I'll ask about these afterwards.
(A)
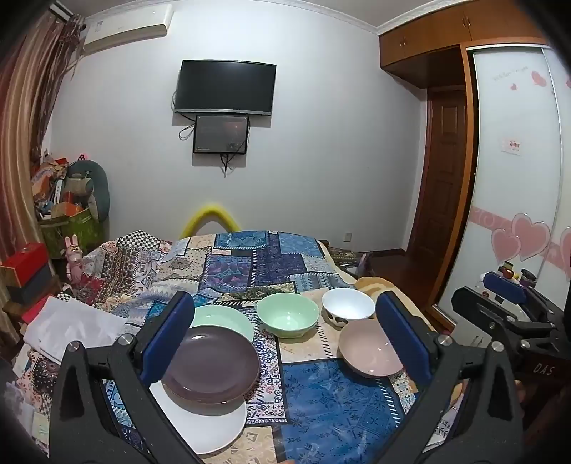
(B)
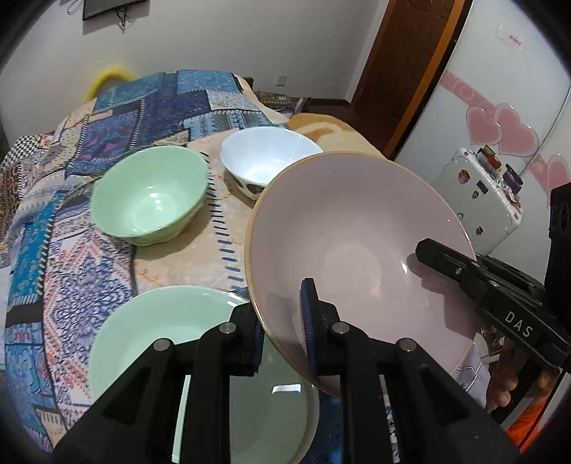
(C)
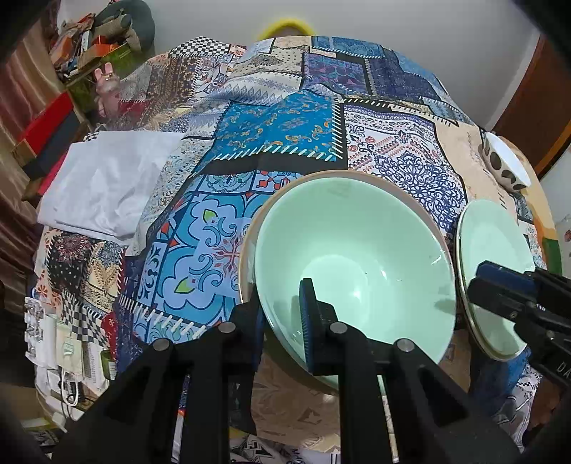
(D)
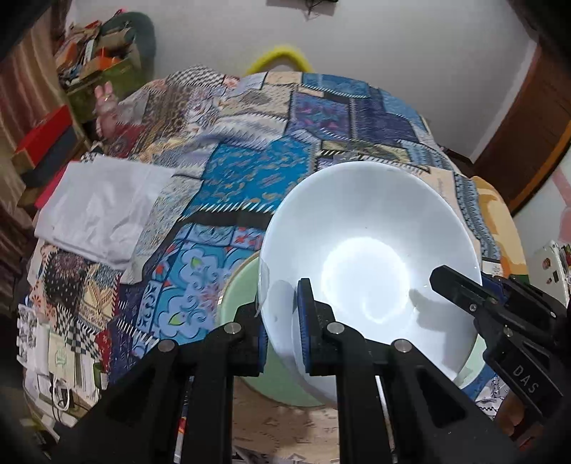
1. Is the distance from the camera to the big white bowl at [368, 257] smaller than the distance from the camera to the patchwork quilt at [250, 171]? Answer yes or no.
yes
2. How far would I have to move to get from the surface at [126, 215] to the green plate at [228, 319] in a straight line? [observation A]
They're about 1.53 m apart.
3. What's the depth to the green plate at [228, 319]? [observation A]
Approximately 0.50 m.
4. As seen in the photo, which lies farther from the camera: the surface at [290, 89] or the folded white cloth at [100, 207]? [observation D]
That's the surface at [290, 89].
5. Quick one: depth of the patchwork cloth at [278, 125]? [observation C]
That's 0.26 m.
